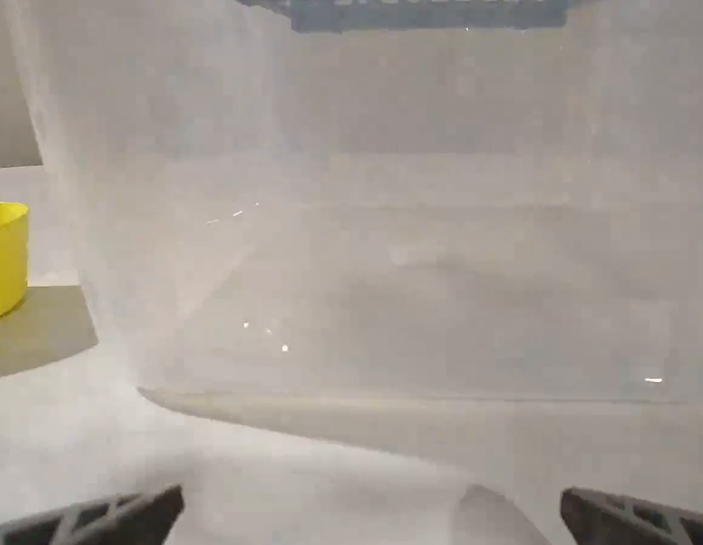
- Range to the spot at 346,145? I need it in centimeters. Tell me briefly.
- The spot at 346,145 appears at a camera distance of 16.3 cm.
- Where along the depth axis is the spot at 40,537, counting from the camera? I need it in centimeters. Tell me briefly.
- From where the picture was taken, the spot at 40,537 is about 8.0 cm away.
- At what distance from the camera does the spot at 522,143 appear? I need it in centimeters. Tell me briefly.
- The estimated depth of the spot at 522,143 from the camera is 15.7 cm.
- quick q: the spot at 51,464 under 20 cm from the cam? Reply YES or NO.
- YES
